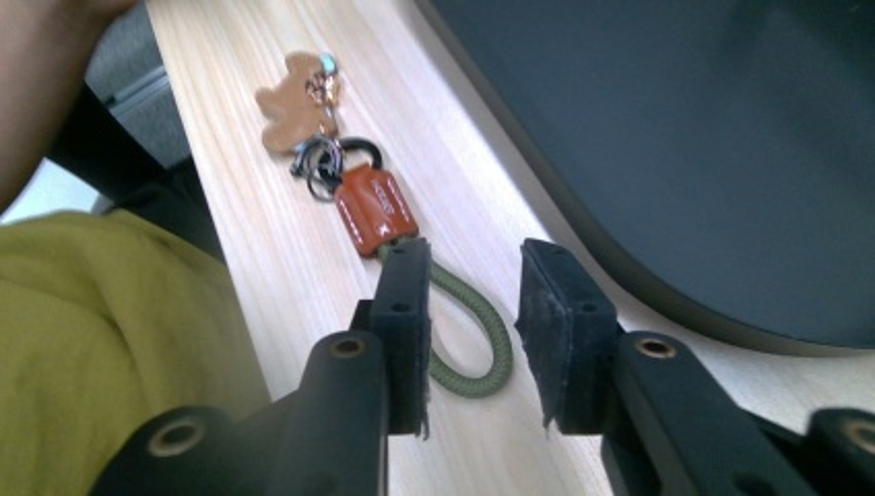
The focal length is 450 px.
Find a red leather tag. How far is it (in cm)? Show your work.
Pixel: (372, 205)
Edges: (345, 220), (400, 193)
Span in pixels = √((400 - 345)² + (220 - 193)²) = 61 px
Physical span ≈ 2.5 cm
Distance = focal length × physical span / span in pixels = 450 × 2.5 / 61 = 18.4 cm
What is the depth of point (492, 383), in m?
0.152
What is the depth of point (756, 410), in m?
0.138
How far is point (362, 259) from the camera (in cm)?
18.1
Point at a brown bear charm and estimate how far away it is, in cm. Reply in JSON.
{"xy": [296, 104], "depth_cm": 20.9}
